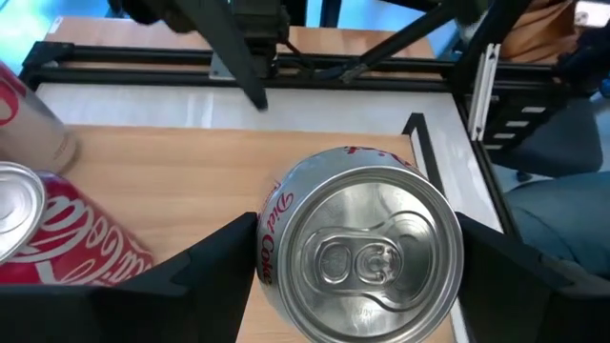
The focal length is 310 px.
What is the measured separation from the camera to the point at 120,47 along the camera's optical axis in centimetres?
53.7

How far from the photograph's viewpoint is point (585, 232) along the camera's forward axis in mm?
499

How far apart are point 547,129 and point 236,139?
102.4 cm

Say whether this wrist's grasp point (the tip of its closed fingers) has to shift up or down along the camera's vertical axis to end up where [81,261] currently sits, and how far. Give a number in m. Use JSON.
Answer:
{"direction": "down", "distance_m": 0.023}

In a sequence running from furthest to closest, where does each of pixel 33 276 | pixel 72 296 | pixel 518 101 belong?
1. pixel 518 101
2. pixel 33 276
3. pixel 72 296

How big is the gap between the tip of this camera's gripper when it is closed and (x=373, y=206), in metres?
0.027

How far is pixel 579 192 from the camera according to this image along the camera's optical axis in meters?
0.549

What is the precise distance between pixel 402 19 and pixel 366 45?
0.187 m

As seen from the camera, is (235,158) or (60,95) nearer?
(235,158)

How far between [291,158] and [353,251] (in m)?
0.221

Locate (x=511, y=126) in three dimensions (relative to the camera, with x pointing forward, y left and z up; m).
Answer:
(0.647, -0.431, 0.103)

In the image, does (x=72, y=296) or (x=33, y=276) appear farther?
(x=33, y=276)

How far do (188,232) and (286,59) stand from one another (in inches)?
15.60

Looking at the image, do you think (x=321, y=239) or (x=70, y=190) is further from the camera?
(x=70, y=190)

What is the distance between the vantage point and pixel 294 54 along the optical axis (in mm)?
563

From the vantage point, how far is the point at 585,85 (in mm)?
580

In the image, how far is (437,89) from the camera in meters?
0.576

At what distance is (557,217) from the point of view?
0.511m

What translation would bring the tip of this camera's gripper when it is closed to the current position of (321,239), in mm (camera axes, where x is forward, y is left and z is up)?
(-25, 6, 1)

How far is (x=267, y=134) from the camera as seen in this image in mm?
314

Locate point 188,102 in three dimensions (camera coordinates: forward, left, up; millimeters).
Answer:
(515, 200, 121)

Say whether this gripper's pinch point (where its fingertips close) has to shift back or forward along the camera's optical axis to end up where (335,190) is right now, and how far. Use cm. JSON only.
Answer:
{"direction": "back", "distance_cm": 2.5}

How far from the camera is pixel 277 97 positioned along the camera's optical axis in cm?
53.9

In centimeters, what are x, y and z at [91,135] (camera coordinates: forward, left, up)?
(29.2, 20.6, 3.7)

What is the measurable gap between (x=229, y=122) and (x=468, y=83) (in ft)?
1.414

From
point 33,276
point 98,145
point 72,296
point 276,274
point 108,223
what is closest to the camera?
point 72,296

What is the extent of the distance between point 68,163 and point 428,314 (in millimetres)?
306
